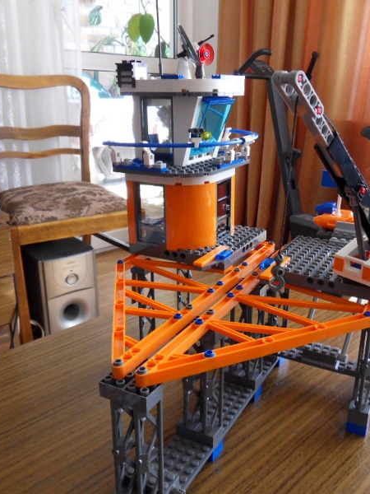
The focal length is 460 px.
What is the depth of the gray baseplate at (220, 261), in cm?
44.4
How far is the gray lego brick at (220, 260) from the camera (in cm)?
44.4
